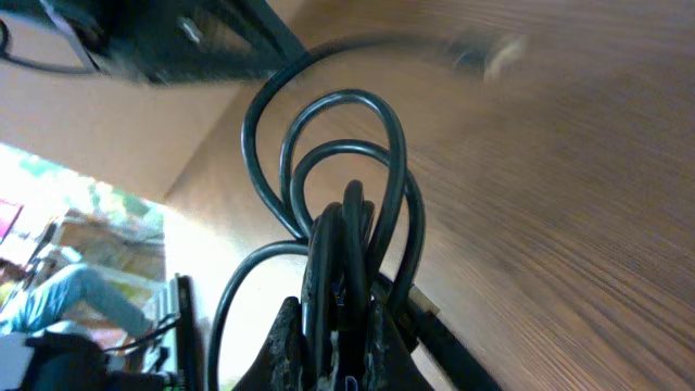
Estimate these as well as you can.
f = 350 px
Say how far pixel 37,125 is from pixel 177,253.
(1) 37.0 centimeters
(2) 68.4 centimeters
(1) 37.0 centimeters
Please determine how far apart pixel 507,139 and pixel 436,85 are.
(1) 11.4 centimeters
(2) 21.1 centimeters
(1) 11.4 centimeters
Please tell me whether pixel 187,311 or pixel 37,125 is farther from the camera.
(1) pixel 37,125
(2) pixel 187,311
(1) pixel 37,125
For the log: distance between pixel 604,55 and pixel 187,311?
(1) 33.1 centimeters
(2) 54.3 centimeters
(2) 54.3 centimeters
Depth order question: does pixel 436,85 come after pixel 331,264 going away from the camera?
(1) Yes
(2) No
(1) Yes
Find the distance between pixel 604,55 and the camera.
(1) 59.7 centimeters
(2) 24.5 centimeters
(3) 38.2 centimeters
(4) 15.7 centimeters
(2) 24.5 centimeters
How far is pixel 177,253 from me, looking through this camera?
(1) 107.4 centimeters
(2) 181.8 centimeters
(3) 37.5 centimeters
(4) 63.5 centimeters
(4) 63.5 centimeters
